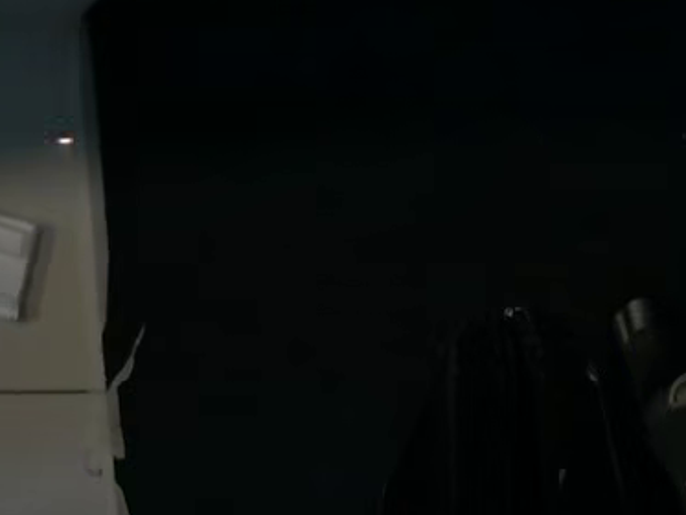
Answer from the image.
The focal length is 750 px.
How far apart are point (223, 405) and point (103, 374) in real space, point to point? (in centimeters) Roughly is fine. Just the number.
12
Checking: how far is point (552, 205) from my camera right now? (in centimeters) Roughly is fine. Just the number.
64
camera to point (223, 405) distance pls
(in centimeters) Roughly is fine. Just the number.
73
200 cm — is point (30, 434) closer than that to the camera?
Yes
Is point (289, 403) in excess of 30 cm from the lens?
Yes
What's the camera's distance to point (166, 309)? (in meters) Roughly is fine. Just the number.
0.73
